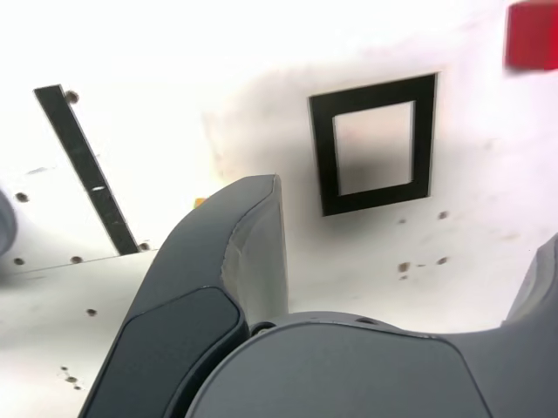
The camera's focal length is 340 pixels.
Can u tell how long the narrow black strip at pixel 51,97 is
(Unit: cm) Answer: About 14.7 cm.
